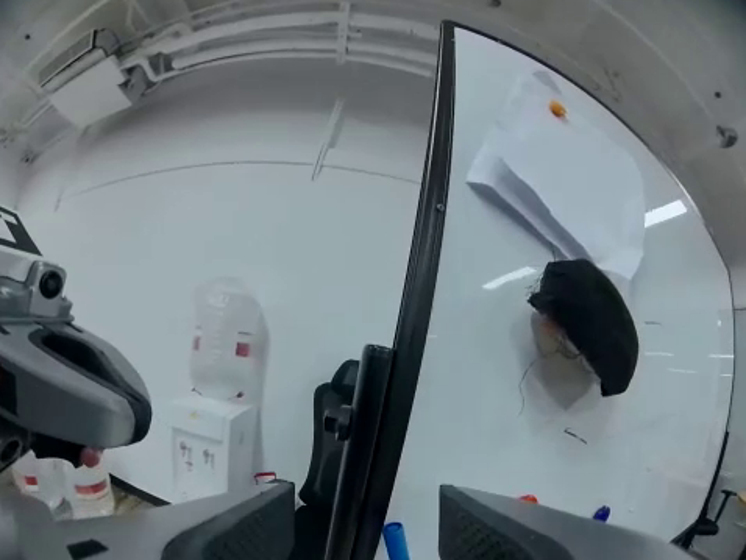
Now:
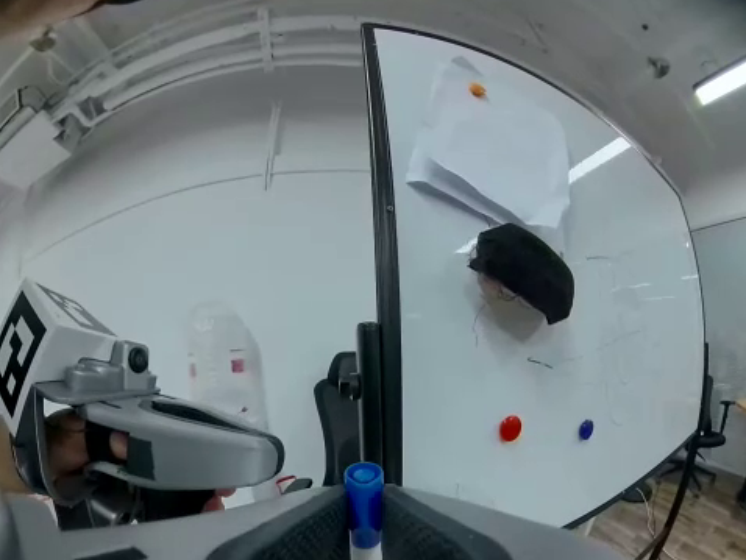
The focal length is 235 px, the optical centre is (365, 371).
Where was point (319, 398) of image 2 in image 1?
[317, 401]
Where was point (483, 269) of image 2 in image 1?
[546, 309]
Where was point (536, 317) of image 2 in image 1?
[586, 382]
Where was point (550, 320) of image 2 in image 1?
[605, 390]
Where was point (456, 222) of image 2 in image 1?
[517, 243]
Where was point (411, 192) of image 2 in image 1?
[470, 195]
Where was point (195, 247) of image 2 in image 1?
[230, 221]
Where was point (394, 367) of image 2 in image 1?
[401, 410]
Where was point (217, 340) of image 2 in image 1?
[228, 319]
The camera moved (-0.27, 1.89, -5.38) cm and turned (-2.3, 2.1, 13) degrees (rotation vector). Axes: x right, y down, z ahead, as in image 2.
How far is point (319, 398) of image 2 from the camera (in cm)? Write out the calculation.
Same point in image 1: (317, 401)
Lens distortion: small
With the camera's turn undone = (317, 401) rotated by (2.3, -2.1, -13) degrees = (315, 403)
Shift in y = 403 - 398 = 5 px, too small to triangulate
Depth ~ 111.6 cm
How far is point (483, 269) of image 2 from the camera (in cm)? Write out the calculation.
Same point in image 1: (546, 309)
Lens distortion: too large to triangulate
Depth ~ 18.3 cm
